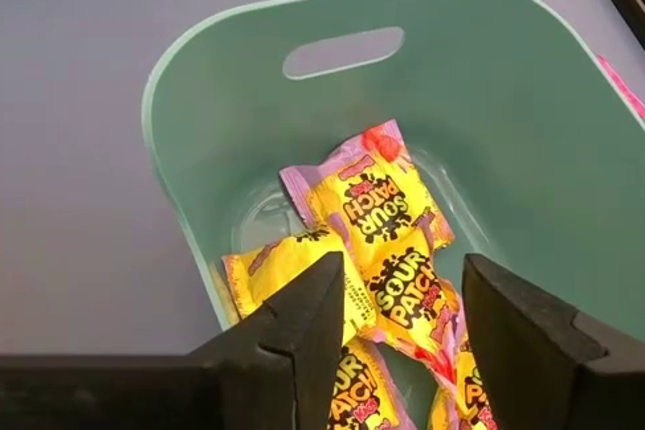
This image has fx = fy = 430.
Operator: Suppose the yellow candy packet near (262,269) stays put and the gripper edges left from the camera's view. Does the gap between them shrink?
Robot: Yes.
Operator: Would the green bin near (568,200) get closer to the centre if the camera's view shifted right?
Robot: Yes.
